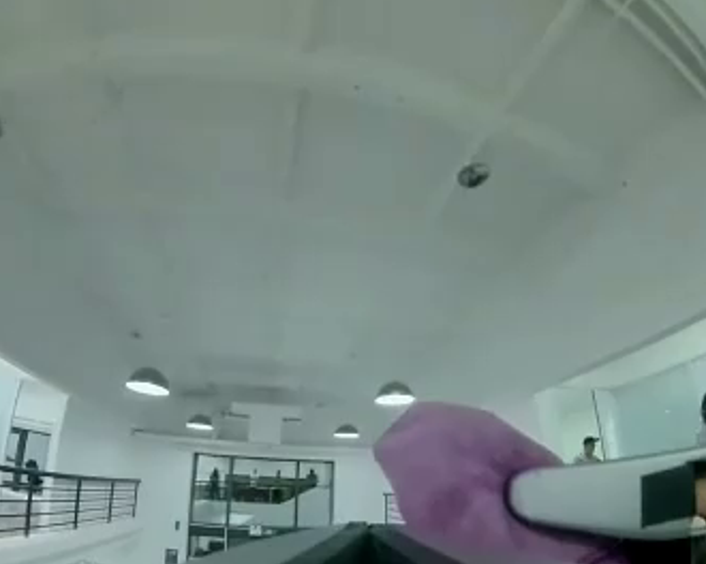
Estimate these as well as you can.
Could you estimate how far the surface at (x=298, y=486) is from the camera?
6.60 metres
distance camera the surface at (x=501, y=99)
2.14 metres
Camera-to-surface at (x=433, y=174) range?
2.82 metres
